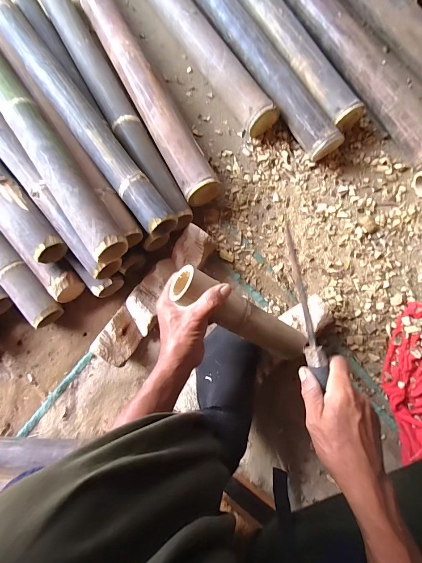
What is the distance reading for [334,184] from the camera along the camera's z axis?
0.617m

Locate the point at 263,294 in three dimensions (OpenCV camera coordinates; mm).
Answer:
(109, 24, 595)

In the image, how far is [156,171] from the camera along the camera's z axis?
598 millimetres

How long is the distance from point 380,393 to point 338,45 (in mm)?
722

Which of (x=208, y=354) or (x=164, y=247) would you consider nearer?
(x=208, y=354)

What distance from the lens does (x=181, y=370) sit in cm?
39.5

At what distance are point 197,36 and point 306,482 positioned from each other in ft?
3.000

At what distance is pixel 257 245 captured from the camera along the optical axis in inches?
24.28

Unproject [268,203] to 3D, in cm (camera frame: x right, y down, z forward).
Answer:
(12.6, -16.9, 62.6)

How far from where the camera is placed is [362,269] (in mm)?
592

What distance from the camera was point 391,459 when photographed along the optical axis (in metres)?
0.529

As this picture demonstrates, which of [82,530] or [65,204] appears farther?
[65,204]

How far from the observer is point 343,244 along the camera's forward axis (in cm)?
60.2

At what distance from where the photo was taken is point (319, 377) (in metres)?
0.376

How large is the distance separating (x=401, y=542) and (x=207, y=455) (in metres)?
0.208

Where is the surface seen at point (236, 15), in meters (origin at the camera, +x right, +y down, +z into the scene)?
(0.056, -0.571, 0.613)

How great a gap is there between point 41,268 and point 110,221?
190 millimetres

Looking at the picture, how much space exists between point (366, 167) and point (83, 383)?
742mm

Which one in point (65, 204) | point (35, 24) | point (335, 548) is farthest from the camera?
point (35, 24)

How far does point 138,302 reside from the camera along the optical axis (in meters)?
0.567

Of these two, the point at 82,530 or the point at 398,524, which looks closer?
the point at 82,530

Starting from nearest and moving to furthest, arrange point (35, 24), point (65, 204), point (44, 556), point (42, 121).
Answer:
point (44, 556) < point (65, 204) < point (42, 121) < point (35, 24)

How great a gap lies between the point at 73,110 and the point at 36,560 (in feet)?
2.089
